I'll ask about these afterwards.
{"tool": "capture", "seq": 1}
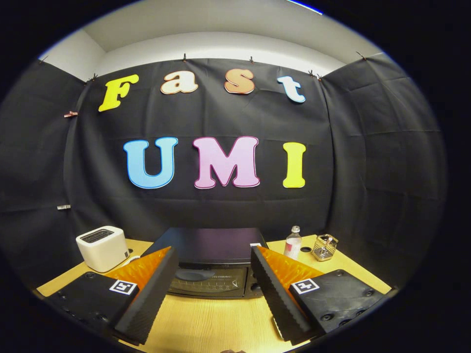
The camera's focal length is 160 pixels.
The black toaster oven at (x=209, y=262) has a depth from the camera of 306 mm.
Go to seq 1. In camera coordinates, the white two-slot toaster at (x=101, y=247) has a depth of 348 mm.
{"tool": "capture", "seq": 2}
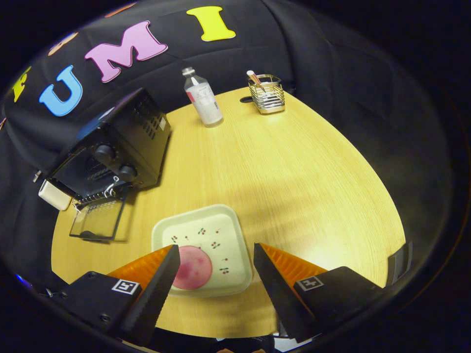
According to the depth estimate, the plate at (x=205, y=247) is 213 mm from the camera.
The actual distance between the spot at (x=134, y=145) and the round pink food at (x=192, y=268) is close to 258 mm.
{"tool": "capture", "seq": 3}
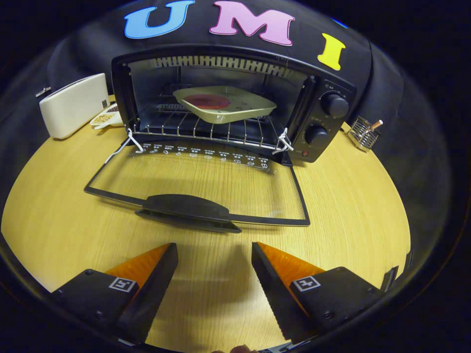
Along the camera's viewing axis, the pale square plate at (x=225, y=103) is 220 mm out.
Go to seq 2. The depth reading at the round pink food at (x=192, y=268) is 191 mm.
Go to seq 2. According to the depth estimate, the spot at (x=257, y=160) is 293 mm from the camera.
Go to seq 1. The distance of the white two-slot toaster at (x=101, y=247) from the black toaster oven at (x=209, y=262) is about 398 mm.
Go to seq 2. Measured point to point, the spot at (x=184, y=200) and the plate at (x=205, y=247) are 106 mm apart.
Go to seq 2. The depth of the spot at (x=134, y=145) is 248 mm.
